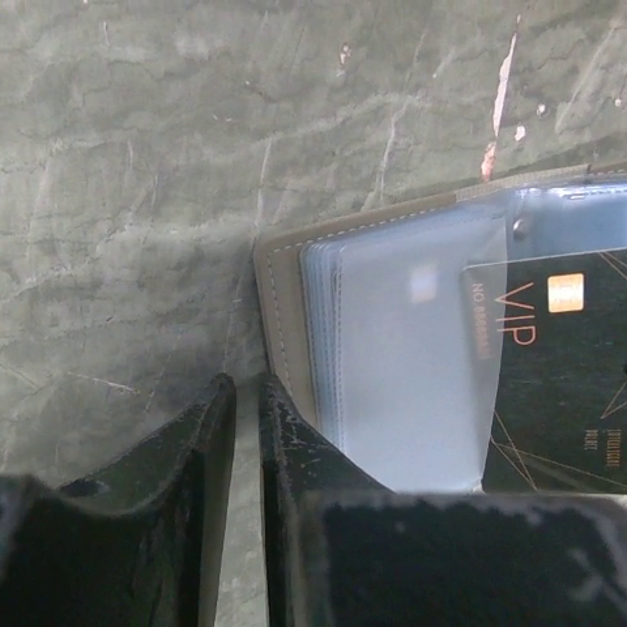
Q1. Euclidean distance, fingertips → the black VIP card? A rough figure will do.
A1. 4 inches in a straight line.

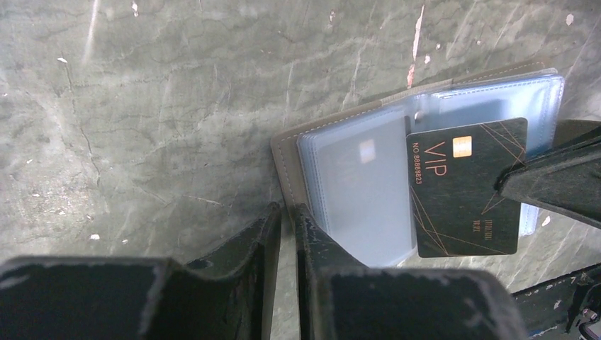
Q2. Euclidean distance, fingertips → the black VIP credit card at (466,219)? A rough figure will do.
A2. 4 inches in a straight line.

